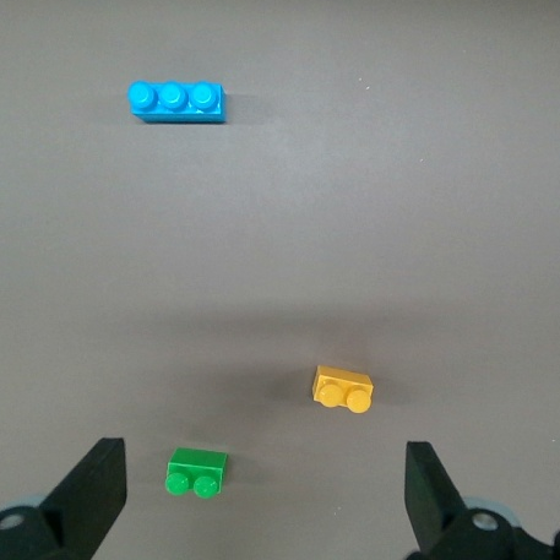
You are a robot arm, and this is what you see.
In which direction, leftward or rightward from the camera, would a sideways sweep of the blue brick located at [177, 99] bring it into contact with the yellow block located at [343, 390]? rightward
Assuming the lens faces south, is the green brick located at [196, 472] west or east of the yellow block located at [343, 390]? east
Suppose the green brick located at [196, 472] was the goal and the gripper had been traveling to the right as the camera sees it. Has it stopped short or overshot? overshot
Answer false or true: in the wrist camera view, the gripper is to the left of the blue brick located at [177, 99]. false
